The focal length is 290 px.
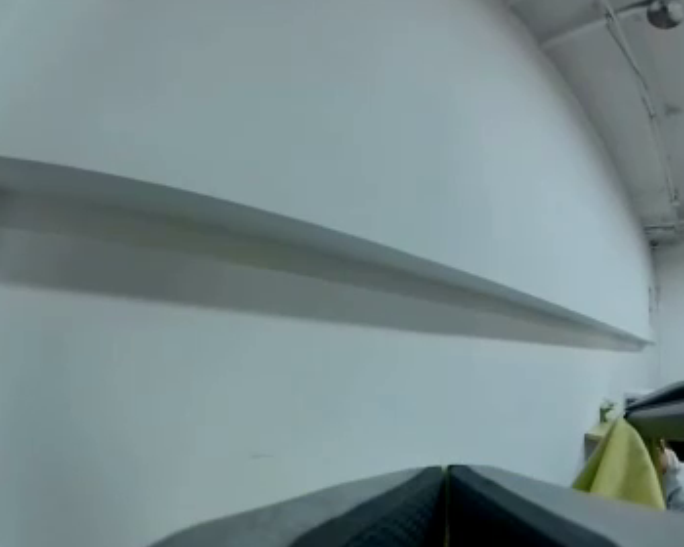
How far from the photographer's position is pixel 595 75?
1.36 meters

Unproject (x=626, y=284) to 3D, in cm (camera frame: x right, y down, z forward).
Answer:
(218.0, -1.1, 161.6)

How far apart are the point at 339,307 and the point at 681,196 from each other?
410.7 centimetres

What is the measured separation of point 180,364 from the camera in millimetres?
548

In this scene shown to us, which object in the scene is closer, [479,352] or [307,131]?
[307,131]

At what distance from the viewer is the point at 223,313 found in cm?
60.1

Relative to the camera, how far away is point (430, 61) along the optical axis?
0.77m

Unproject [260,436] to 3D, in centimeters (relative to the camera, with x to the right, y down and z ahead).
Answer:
(-18.4, 32.3, 57.5)

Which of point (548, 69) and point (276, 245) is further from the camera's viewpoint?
point (548, 69)

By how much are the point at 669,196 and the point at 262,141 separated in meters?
3.61

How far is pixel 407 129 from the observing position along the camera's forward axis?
26.82 inches

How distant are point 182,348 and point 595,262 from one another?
1812mm

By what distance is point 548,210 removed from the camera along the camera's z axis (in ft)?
3.29

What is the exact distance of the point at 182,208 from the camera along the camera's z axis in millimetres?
520

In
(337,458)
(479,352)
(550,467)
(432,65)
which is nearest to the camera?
(337,458)

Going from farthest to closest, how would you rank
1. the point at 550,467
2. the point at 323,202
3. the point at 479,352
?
the point at 550,467 > the point at 479,352 > the point at 323,202

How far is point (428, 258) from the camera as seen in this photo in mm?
645

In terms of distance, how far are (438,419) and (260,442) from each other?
1.649 feet

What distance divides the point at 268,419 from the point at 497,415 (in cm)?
80.1

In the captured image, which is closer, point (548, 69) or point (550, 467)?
point (550, 467)

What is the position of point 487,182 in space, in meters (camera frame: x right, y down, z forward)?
(0.414, -0.289, 0.809)

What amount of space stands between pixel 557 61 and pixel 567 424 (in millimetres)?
2298

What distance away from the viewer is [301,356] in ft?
2.12
